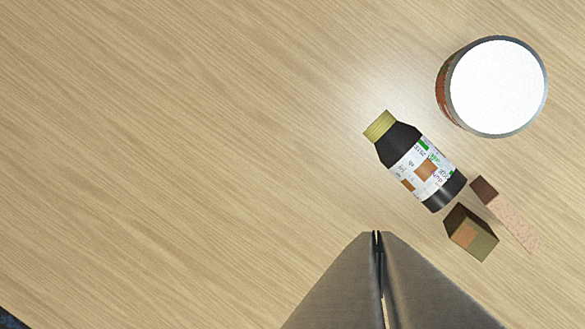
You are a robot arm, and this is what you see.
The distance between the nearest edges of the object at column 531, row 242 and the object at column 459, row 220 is 1.1 cm.
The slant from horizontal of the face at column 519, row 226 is 0 deg.
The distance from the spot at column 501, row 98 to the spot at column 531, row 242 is 11.1 cm.
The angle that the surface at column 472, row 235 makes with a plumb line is 90 deg.
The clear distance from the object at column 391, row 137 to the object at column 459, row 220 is 1.3 cm.
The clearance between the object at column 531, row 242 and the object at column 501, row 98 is 4.1 cm.
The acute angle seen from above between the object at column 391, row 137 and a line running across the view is 43 deg.
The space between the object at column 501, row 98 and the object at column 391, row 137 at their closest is 2.5 cm.
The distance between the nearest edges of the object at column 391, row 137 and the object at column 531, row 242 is 0.9 cm.
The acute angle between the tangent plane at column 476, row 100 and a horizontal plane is 0 deg.
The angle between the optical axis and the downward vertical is 12 deg.
